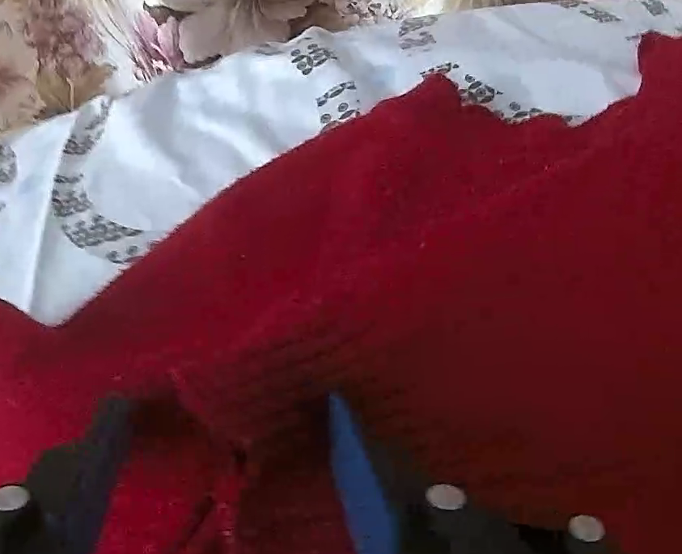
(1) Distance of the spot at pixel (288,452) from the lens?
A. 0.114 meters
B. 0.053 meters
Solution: A
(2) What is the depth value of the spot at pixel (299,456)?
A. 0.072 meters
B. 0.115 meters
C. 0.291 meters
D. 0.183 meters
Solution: B
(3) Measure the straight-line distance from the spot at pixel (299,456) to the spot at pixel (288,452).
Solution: 0.003 meters
